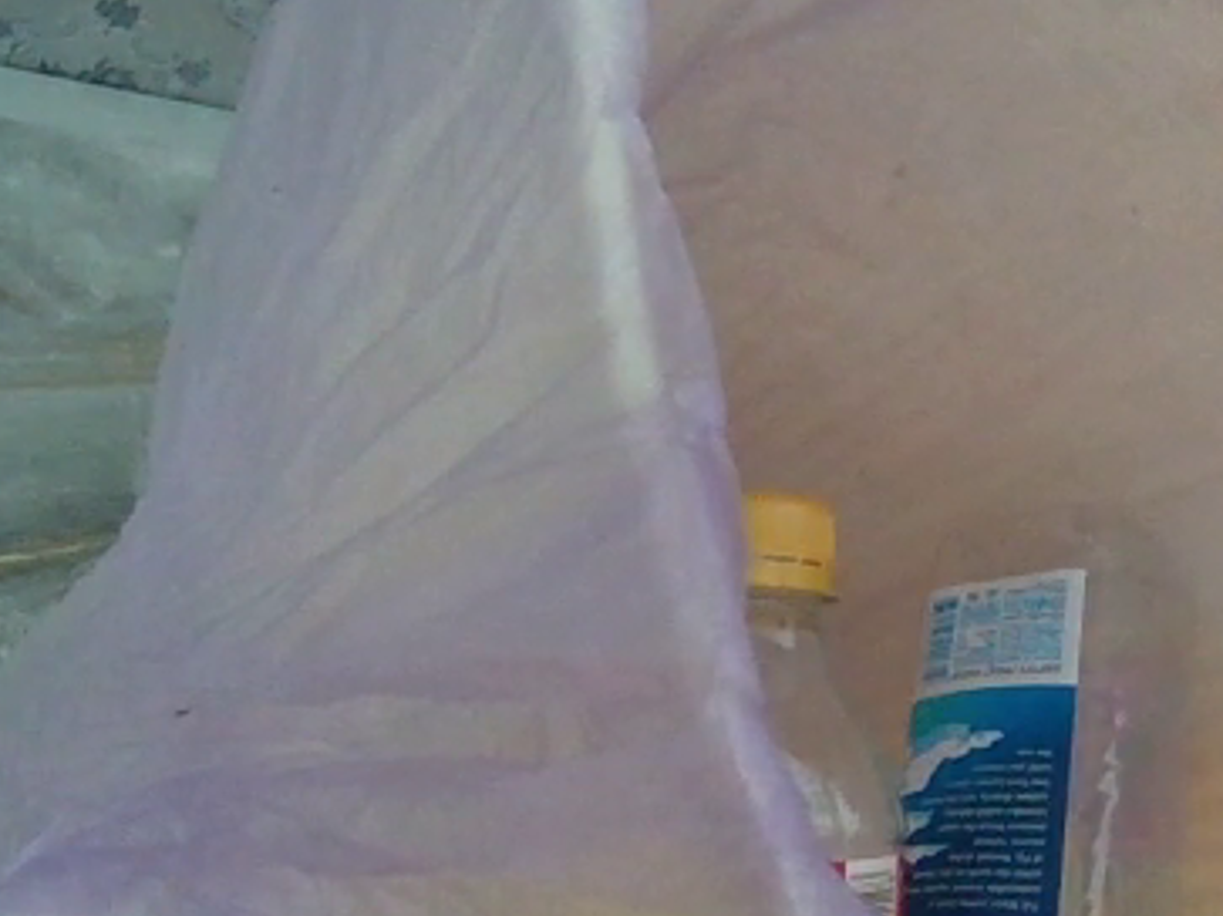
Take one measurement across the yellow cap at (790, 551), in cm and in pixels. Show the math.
True size ≈ 1.8 cm
Endpoints: (790, 496), (790, 594)
Apparent size = 594 - 496 = 98 px
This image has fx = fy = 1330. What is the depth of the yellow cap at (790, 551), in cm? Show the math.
Depth = focal length * true size / apparent size = 1330 * 1.8 / 98 = 24.4 cm
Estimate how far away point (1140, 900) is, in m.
0.301
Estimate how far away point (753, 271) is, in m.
0.294
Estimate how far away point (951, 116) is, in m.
0.263
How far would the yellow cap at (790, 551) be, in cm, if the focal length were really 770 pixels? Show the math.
Depth = focal length * true size / apparent size = 770 * 1.8 / 98 = 14.1 cm
